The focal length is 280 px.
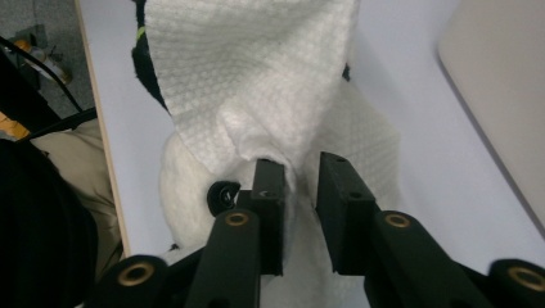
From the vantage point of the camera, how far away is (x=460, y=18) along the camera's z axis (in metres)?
0.221

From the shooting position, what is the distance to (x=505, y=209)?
213mm

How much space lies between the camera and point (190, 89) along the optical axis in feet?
0.388

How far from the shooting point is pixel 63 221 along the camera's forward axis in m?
0.303

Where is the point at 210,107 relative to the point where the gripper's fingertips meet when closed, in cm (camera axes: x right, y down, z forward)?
(-3.6, -2.7, 1.1)

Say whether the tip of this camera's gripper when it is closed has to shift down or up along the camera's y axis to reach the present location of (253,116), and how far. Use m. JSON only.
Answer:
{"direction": "up", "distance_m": 0.022}

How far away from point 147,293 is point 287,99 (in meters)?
0.078

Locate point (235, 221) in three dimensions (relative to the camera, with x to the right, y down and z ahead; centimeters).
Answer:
(-0.9, 1.7, 7.0)

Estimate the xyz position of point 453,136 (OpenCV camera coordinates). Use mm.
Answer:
(154, -15, 236)

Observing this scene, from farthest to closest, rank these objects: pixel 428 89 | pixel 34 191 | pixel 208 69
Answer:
1. pixel 34 191
2. pixel 428 89
3. pixel 208 69

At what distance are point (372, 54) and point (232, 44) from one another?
205mm

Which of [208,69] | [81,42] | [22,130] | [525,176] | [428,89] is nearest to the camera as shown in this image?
[208,69]

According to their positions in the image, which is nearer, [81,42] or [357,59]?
[357,59]

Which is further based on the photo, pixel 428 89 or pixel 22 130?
pixel 22 130

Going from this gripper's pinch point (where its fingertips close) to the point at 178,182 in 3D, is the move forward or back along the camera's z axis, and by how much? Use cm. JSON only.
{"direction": "forward", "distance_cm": 2.9}

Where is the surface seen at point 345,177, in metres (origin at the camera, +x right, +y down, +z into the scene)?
(0.022, 0.007, 0.086)

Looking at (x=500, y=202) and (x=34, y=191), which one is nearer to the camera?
(x=500, y=202)

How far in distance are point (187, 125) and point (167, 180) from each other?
0.042m

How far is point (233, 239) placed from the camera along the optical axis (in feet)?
0.205

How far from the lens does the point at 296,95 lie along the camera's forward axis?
105mm

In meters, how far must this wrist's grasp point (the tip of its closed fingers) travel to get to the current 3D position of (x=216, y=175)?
0.035

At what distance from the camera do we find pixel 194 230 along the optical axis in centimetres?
12.9

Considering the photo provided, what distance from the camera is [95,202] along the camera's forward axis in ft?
1.147

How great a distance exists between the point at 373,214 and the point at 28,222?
34.5 cm

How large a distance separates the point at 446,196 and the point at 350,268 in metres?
0.184

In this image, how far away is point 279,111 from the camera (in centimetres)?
10.6

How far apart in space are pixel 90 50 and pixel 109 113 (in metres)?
0.084
